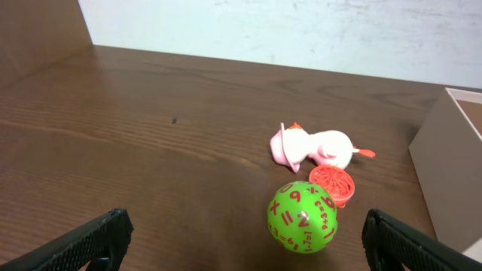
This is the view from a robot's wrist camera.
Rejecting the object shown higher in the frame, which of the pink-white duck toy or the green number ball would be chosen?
the green number ball
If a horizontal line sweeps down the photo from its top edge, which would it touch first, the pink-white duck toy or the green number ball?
the pink-white duck toy
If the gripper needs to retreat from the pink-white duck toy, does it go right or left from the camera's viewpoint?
left
